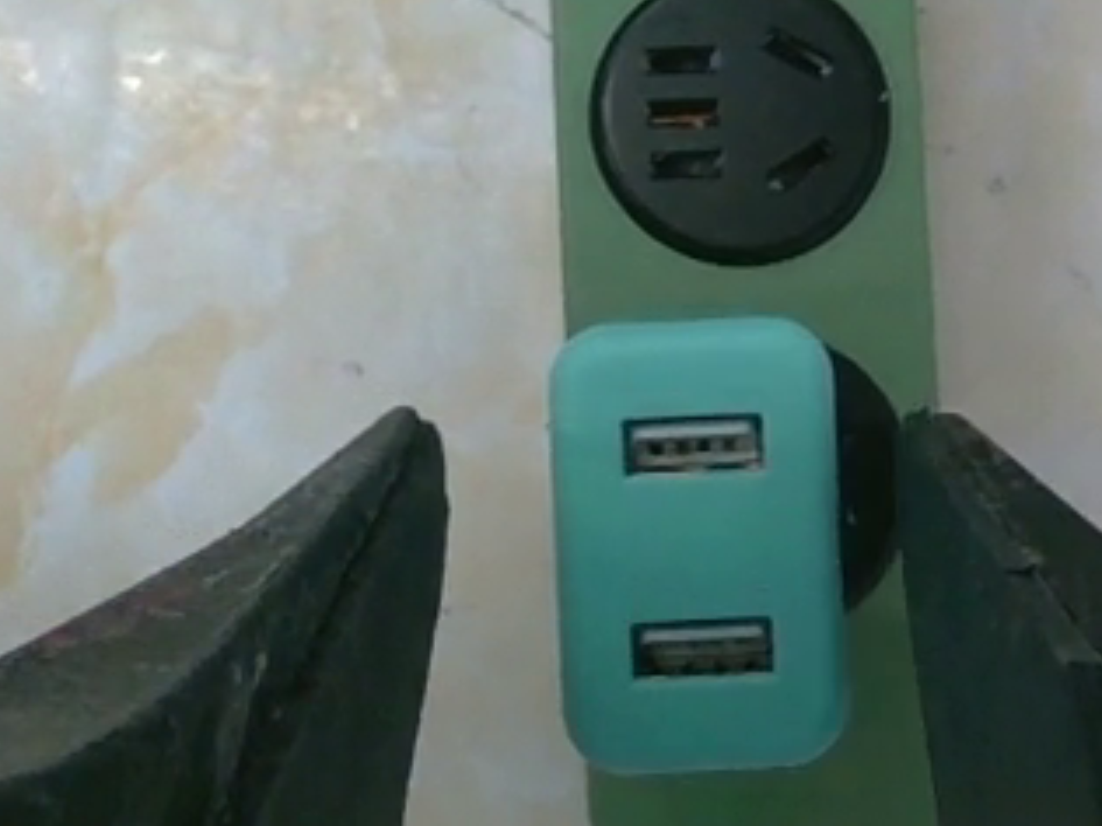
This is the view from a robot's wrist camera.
In a Cartesian frame with y pointing up over the image, would subtracting the y of the pale green USB plug adapter from the y of the green power strip give a positive or negative number?
Answer:
negative
Someone sees this photo reflected in a mirror. Which half, left or right, should they look at to find the green power strip?
Answer:
left
